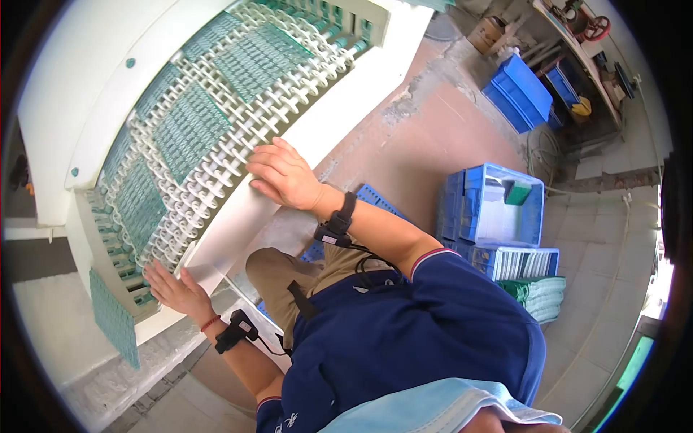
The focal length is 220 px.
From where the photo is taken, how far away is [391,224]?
0.364m

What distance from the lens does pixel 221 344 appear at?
1.072ft

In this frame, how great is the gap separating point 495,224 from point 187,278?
1.157m

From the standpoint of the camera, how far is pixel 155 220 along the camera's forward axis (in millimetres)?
319

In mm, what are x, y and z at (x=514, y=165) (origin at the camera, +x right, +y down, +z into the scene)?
(1308, -328, 1261)

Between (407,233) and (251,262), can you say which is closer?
(407,233)

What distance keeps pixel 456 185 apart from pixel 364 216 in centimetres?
80.6

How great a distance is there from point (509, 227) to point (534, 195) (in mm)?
234

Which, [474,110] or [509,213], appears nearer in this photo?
[509,213]

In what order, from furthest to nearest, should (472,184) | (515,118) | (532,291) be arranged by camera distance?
(515,118) → (472,184) → (532,291)

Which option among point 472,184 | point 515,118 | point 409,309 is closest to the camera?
point 409,309

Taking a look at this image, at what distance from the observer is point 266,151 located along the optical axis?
319mm

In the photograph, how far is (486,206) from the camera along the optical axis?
2.797ft

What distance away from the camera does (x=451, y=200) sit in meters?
0.990

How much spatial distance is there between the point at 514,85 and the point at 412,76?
729 mm

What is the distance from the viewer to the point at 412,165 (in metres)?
1.260

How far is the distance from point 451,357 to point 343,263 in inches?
14.32

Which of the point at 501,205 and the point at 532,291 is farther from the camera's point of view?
the point at 501,205

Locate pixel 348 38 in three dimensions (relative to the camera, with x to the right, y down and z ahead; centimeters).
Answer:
(1.7, -34.3, 35.0)

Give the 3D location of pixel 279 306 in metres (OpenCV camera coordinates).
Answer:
(-0.166, 0.264, 0.546)

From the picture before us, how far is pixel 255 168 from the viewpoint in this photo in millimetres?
319

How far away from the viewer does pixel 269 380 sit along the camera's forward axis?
1.051 ft

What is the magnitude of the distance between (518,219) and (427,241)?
3.432ft
